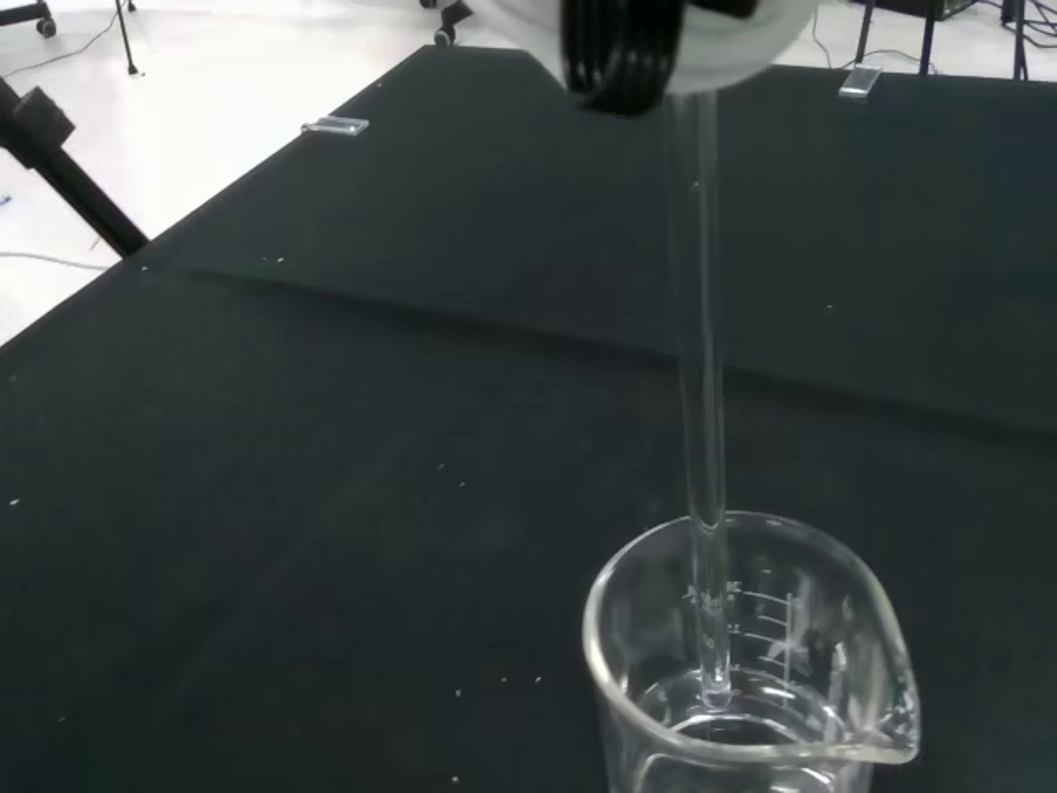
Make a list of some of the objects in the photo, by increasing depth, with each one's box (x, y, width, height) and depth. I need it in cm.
1. clear glass beaker: [583, 512, 337, 281]; 26.0 cm
2. black tripod: [0, 79, 149, 177]; 56.6 cm

